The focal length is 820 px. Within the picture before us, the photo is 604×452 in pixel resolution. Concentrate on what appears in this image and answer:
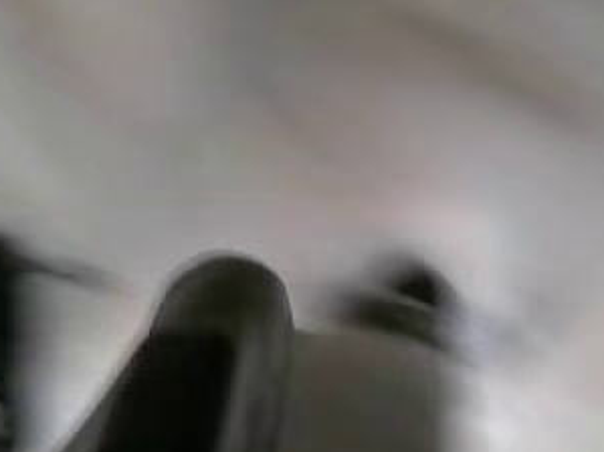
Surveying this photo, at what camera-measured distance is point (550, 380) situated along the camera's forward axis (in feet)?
1.892

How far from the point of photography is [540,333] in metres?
0.581

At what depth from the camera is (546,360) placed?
1.898ft

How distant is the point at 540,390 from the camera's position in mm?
577

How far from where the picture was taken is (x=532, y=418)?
57.5 cm

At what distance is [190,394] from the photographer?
0.066 meters
